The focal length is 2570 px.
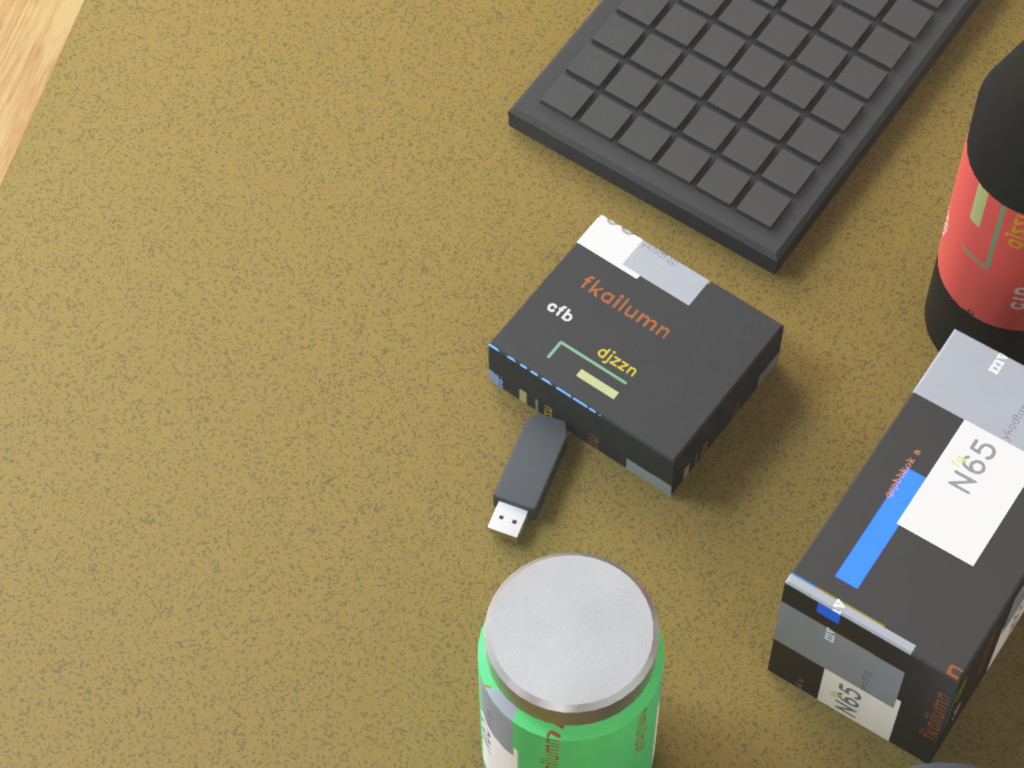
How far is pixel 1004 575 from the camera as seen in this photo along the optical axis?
0.882 metres

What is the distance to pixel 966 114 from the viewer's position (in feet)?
3.518

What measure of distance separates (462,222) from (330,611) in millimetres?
180

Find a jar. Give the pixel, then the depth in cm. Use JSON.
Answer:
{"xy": [570, 667], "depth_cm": 83.3}

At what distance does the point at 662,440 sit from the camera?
964 millimetres

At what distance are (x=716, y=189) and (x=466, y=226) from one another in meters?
0.102

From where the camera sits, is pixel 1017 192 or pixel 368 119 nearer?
pixel 1017 192

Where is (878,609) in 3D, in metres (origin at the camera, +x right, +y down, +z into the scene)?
(0.125, 0.077, 0.876)

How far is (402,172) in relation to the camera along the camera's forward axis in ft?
3.477

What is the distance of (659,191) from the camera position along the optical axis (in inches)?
40.88

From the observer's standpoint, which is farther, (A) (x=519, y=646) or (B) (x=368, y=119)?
(B) (x=368, y=119)

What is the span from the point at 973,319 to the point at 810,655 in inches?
6.02

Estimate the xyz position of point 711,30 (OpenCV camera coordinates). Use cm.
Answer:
(8.3, -14.8, 107.4)

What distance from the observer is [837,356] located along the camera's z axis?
1015mm

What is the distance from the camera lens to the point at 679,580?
967 millimetres

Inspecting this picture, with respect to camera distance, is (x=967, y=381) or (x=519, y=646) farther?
(x=967, y=381)

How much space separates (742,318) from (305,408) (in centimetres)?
17.4

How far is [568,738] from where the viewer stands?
0.842m
